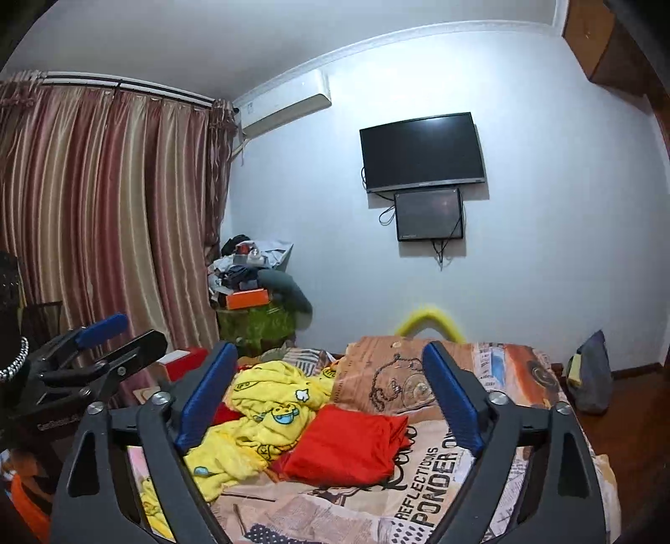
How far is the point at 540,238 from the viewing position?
3.573 feet

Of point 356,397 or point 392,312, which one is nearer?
point 356,397

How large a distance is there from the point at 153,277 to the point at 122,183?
0.713 meters

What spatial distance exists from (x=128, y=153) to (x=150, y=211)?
48.5cm

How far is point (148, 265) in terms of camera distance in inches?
58.69

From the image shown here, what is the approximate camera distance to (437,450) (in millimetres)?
407

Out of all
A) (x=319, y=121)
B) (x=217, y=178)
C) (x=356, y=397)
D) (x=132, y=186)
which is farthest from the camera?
(x=217, y=178)

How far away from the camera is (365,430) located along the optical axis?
1.699 ft

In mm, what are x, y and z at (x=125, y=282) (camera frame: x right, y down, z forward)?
(-1332, 39, 1340)

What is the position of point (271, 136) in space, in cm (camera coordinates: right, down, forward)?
(-45.3, -118.4, 190.7)

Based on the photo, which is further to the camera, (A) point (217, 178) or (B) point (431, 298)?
(A) point (217, 178)

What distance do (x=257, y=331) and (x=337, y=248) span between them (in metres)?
0.775

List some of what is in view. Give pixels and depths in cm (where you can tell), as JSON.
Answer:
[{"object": "crumpled yellow cartoon-print garment", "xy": [260, 414], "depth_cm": 60.4}, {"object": "dark bag", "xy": [593, 377]}, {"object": "red garment", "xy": [348, 448], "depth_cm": 45.8}]

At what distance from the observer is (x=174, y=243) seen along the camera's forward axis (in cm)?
166.9

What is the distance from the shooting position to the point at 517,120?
1.007 meters

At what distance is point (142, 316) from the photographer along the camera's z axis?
1.421 metres

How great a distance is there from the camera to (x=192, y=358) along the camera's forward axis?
108.1 centimetres

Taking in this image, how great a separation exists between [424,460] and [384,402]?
27.7 centimetres
